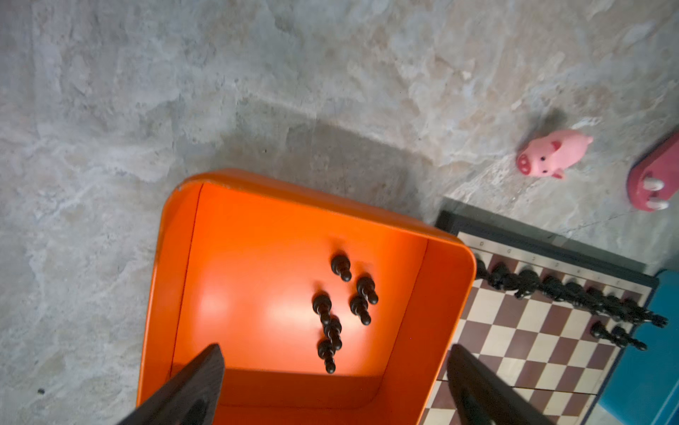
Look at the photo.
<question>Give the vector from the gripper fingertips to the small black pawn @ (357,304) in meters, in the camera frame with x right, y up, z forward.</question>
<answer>(0.018, -0.015, 0.102)</answer>
